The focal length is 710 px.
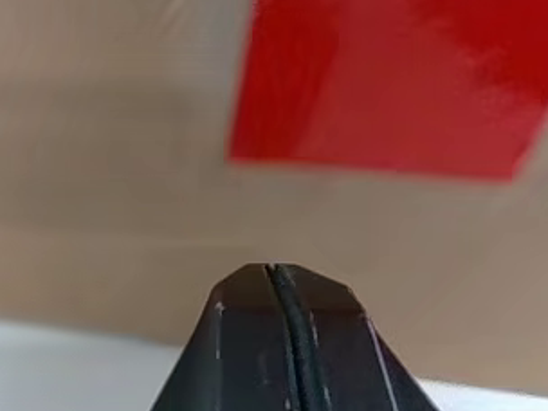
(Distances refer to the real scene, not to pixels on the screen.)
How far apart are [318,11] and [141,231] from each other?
38 mm

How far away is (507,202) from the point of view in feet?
0.333

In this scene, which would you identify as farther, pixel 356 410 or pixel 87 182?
pixel 87 182

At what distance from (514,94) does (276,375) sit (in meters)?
0.048

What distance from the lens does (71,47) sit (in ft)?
0.284

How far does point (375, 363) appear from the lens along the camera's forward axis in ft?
0.230

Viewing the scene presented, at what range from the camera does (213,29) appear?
0.085 metres

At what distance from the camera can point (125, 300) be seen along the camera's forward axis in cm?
10.6

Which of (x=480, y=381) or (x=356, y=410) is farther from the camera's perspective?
(x=480, y=381)

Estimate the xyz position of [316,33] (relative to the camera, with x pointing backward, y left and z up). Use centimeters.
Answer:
(-8.4, -0.5, 2.0)

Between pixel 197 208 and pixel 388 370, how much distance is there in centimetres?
3.8

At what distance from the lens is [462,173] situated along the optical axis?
0.098 meters

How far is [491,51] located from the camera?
0.284ft

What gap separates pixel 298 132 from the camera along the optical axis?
93 millimetres

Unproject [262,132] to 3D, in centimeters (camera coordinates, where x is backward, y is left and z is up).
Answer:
(-9.2, 0.2, 0.9)

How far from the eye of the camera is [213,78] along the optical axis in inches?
3.49

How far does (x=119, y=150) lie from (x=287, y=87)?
0.023 meters

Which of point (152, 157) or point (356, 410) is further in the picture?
point (152, 157)

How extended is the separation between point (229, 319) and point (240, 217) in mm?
27

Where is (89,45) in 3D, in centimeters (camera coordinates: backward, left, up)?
(-8.6, 2.3, 1.9)

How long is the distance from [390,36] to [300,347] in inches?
1.51
